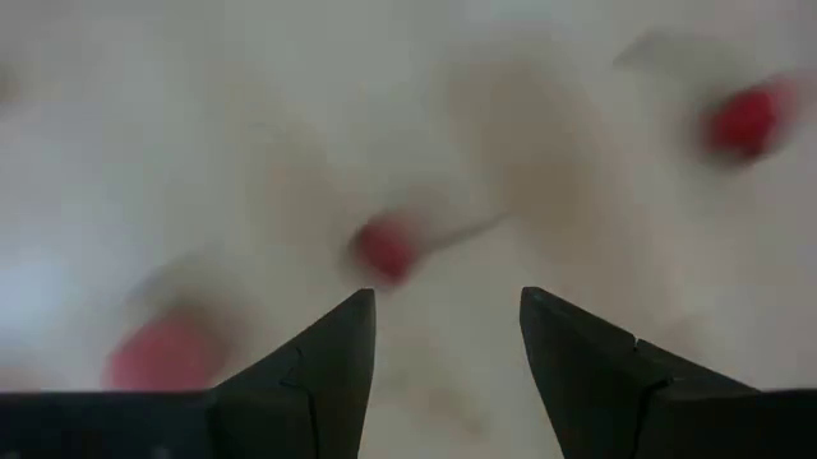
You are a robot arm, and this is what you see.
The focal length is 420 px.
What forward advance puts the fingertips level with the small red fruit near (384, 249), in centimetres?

2.9

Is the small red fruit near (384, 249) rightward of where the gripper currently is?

No

